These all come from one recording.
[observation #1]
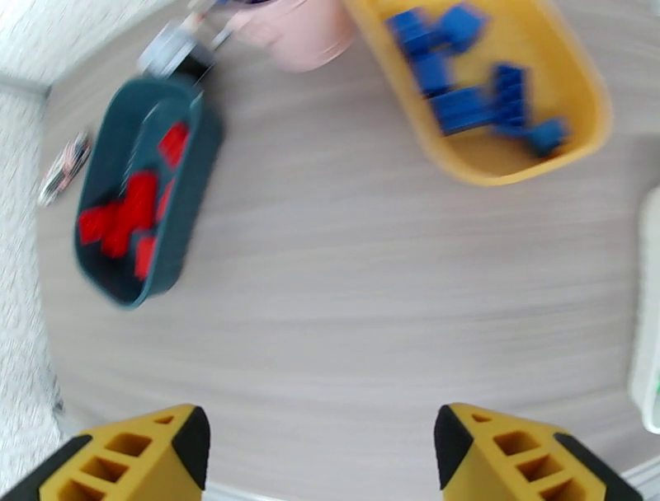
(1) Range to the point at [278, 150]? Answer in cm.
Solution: about 32.2cm
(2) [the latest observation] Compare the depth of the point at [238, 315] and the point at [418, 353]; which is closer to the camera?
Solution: the point at [418, 353]
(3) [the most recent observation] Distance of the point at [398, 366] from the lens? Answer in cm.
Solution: about 29.5cm
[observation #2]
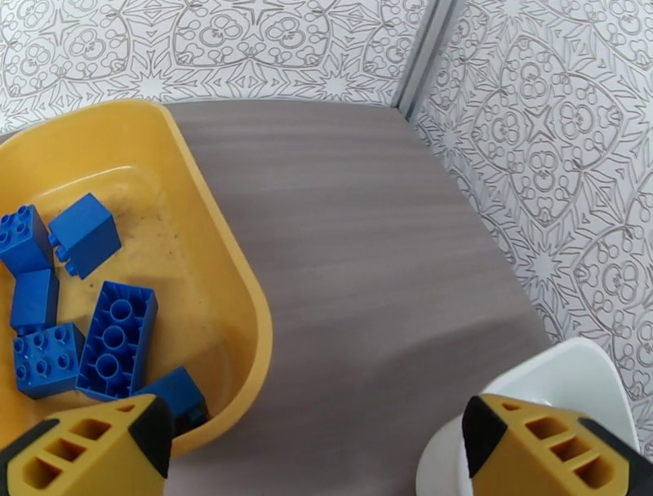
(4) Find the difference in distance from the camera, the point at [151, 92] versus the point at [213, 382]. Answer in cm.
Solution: about 16.8cm
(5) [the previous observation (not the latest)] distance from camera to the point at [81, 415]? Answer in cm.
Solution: about 46.7cm
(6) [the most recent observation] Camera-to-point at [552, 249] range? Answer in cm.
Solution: about 28.7cm
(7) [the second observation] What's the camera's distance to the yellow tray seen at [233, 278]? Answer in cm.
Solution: about 14.3cm
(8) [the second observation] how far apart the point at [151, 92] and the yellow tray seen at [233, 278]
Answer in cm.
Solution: about 31.8cm
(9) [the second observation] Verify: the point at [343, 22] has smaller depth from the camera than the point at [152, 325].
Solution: no
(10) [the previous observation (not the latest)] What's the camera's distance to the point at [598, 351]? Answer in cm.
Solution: about 23.5cm
